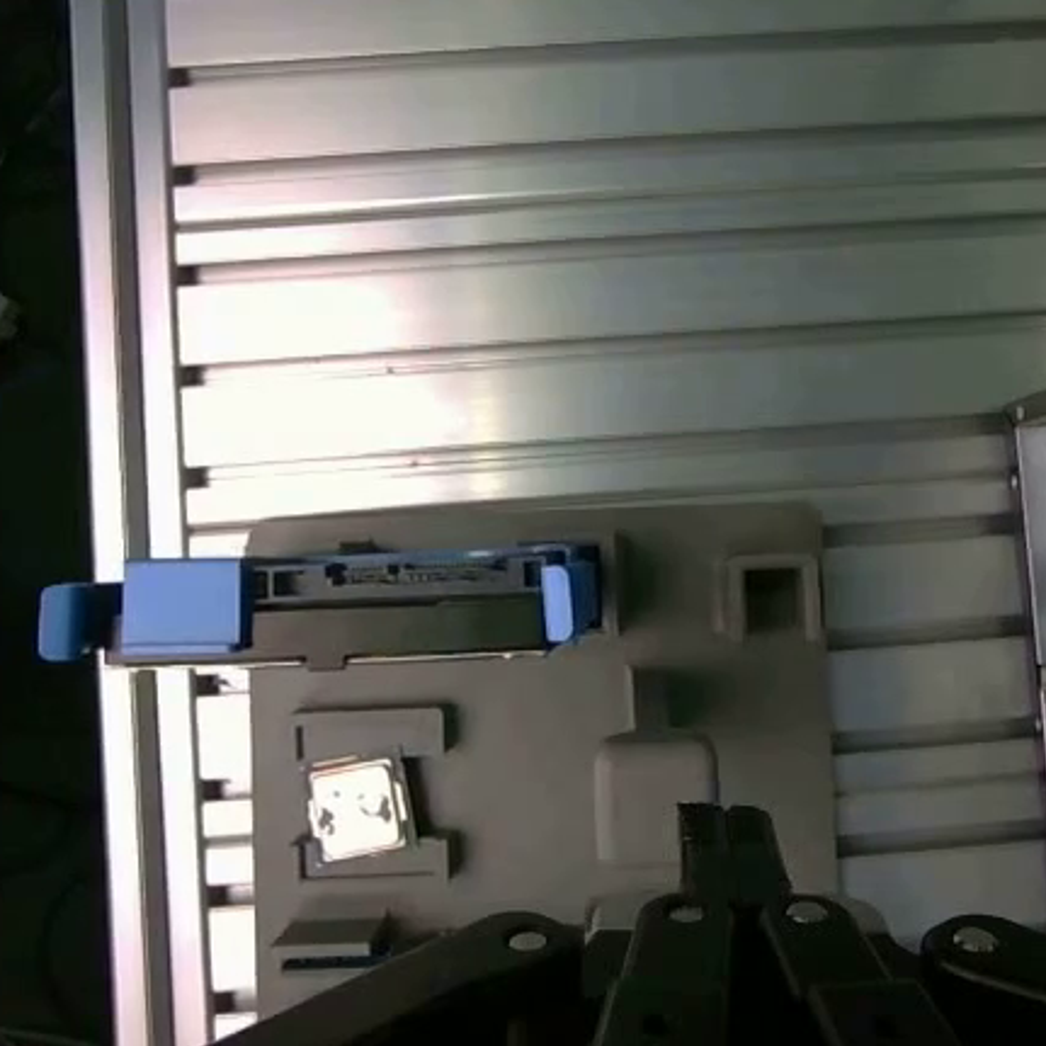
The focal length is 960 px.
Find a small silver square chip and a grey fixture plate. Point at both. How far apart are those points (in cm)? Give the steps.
Small silver square chip: pixel (357, 811), depth: about 34.3 cm
Grey fixture plate: pixel (697, 666), depth: about 36.3 cm
Offset in the image plane: about 13.2 cm
Depth offset = 36.3 - 34.3 = 2.0 cm
Straight-line distance = sqrt(offset in the image plane^2 + depth offset^2) = sqrt(13.2^2 + 2.0^2) = 13.4 cm
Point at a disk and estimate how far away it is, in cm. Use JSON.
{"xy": [348, 595], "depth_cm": 21.4}
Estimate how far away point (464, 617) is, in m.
0.215
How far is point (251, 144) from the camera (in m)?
0.375
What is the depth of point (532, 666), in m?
0.360
